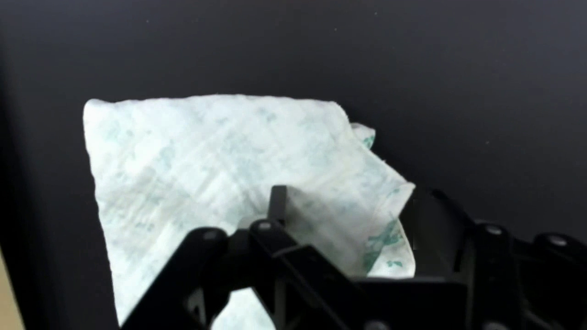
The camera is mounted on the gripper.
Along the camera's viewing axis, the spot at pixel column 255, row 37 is 17 cm out.
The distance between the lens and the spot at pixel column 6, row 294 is 22 cm.
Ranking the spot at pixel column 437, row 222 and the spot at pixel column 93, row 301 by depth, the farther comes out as the spot at pixel column 93, row 301.
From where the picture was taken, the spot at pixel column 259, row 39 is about 17 cm away.
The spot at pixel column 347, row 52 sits 17 cm from the camera.
